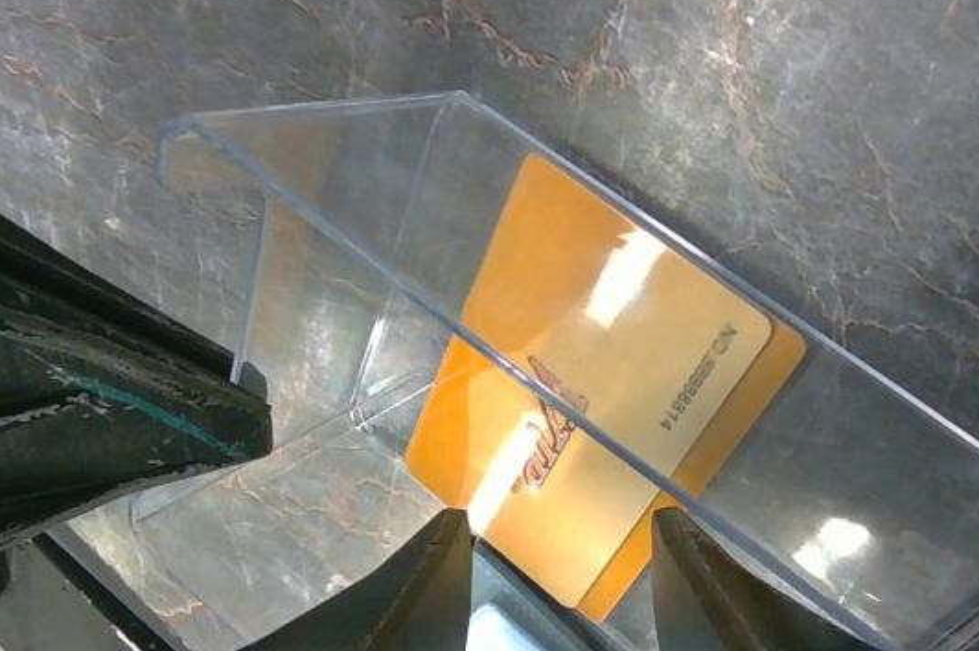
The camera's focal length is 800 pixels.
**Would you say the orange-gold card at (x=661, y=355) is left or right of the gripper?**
right

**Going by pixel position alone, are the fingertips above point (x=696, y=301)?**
no

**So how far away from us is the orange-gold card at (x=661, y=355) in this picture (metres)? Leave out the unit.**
0.152

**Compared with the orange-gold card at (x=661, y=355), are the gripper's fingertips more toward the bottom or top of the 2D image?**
bottom

